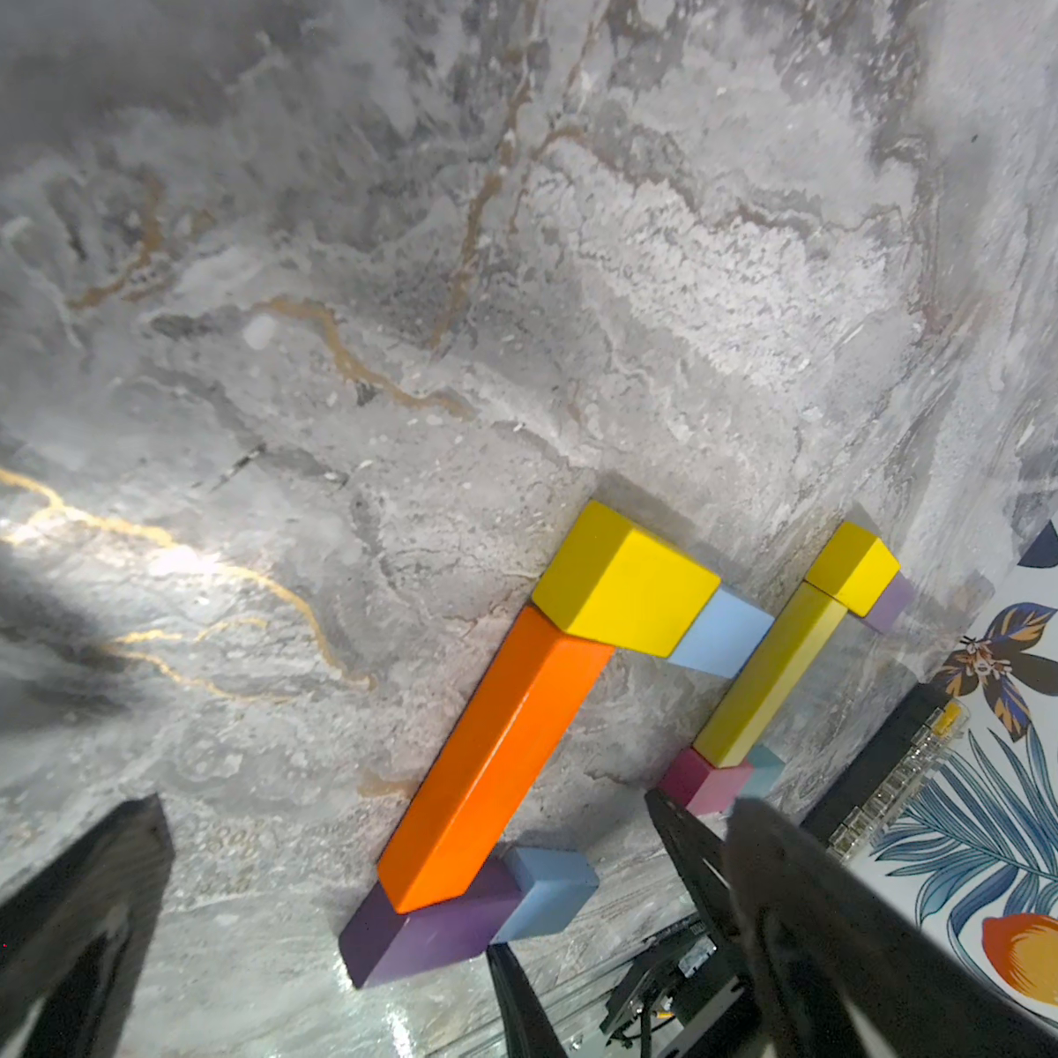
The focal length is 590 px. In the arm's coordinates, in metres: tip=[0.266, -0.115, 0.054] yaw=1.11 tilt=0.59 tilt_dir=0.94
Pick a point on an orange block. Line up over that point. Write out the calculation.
Orange block: pixel (538, 681)
Where the gripper would land: (332, 655)
Offset right in the picture ≈ 0.047 m
Offset up in the picture ≈ -0.023 m
Picture right, in the arm's axes = (cos(yaw), sin(yaw)) = (cos(1.11), sin(1.11)) = (0.445, 0.896)
Picture up, in the arm's axes = (-sin(yaw), cos(yaw)) = (-0.896, 0.445)
Move = offset right × picture right + offset up × picture up = 0.047 × (0.445, 0.896) + (-0.023) × (-0.896, 0.445) = (0.042, 0.032) m
Goal = tip + move = (0.266, -0.115) + (0.042, 0.032) = (0.308, -0.083) m
Distance to move = √(0.042² + 0.032²) = 0.053 m
Lined up already (within 0.02 m)? 0.053 ≥ 0.02, so no
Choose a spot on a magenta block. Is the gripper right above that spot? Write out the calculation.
Magenta block: pixel (397, 945)
Where the gripper would land: (332, 655)
Offset right in the picture ≈ 0.002 m
Offset up in the picture ≈ -0.102 m
Picture right, in the arm's axes = (cos(yaw), sin(yaw)) = (cos(1.11), sin(1.11)) = (0.445, 0.896)
Picture up, in the arm's axes = (-sin(yaw), cos(yaw)) = (-0.896, 0.445)
Move = offset right × picture right + offset up × picture up = 0.002 × (0.445, 0.896) + (-0.102) × (-0.896, 0.445) = (0.092, -0.044) m
Goal = tip + move = (0.266, -0.115) + (0.092, -0.044) = (0.358, -0.159) m
Distance to move = √(0.092² + (-0.044)²) = 0.102 m
Lined up (within 0.02 m)? 0.102 ≥ 0.02, so no
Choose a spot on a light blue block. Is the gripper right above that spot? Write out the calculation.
Light blue block: pixel (732, 626)
Where the gripper would land: (332, 655)
Offset right in the picture ≈ 0.134 m
Offset up in the picture ≈ -0.049 m, after correcting for the viewing angle (in raw pixels, the point is above the landing spot)
Picture right, in the arm's axes = (cos(yaw), sin(yaw)) = (cos(1.11), sin(1.11)) = (0.445, 0.896)
Picture up, in the arm's axes = (-sin(yaw), cos(yaw)) = (-0.896, 0.445)
Move = offset right × picture right + offset up × picture up = 0.134 × (0.445, 0.896) + (-0.049) × (-0.896, 0.445) = (0.104, 0.098) m
Goal = tip + move = (0.266, -0.115) + (0.104, 0.098) = (0.370, -0.017) m
Distance to move = √(0.104² + 0.098²) = 0.143 m
Lined up (within 0.02 m)? 0.143 ≥ 0.02, so no
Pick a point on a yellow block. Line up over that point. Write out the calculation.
Yellow block: pixel (626, 592)
Where the gripper would land: (332, 655)
Offset right in the picture ≈ 0.073 m
Offset up in the picture ≈ -0.006 m, after correcting for the viewing angle (in raw pixels, the point is above the landing spot)
Picture right, in the arm's axes = (cos(yaw), sin(yaw)) = (cos(1.11), sin(1.11)) = (0.445, 0.896)
Picture up, in the arm's axes = (-sin(yaw), cos(yaw)) = (-0.896, 0.445)
Move = offset right × picture right + offset up × picture up = 0.073 × (0.445, 0.896) + (-0.006) × (-0.896, 0.445) = (0.038, 0.063) m
Goal = tip + move = (0.266, -0.115) + (0.038, 0.063) = (0.304, -0.052) m
Distance to move = √(0.038² + 0.063²) = 0.074 m
Lined up already (within 0.02 m)? 0.074 ≥ 0.02, so no
